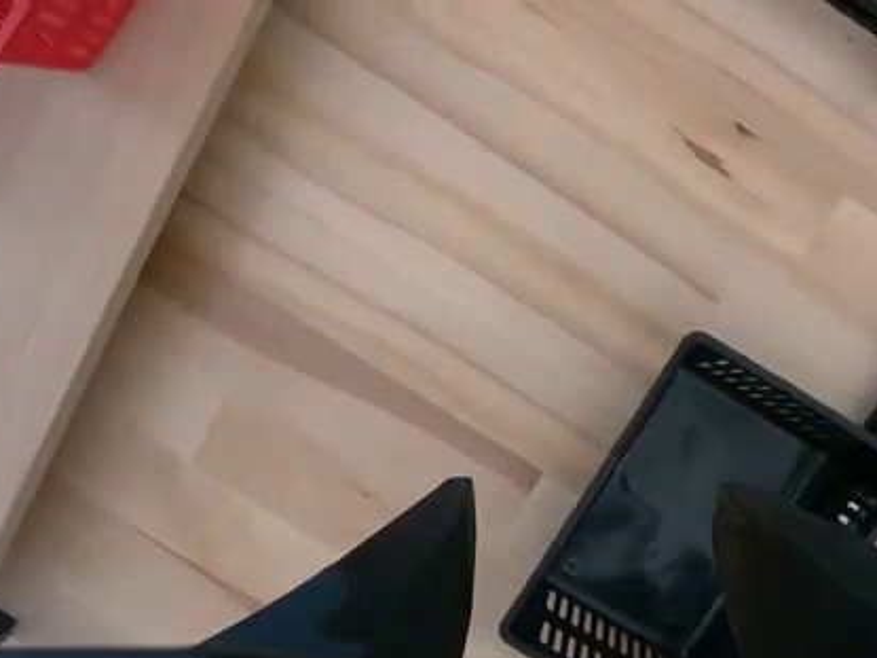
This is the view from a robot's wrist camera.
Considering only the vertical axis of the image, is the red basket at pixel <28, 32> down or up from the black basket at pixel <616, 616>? up
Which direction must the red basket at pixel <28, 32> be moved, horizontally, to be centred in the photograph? right
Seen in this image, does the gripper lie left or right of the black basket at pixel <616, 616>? left
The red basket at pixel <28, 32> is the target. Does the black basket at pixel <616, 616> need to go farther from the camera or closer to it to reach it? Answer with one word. closer
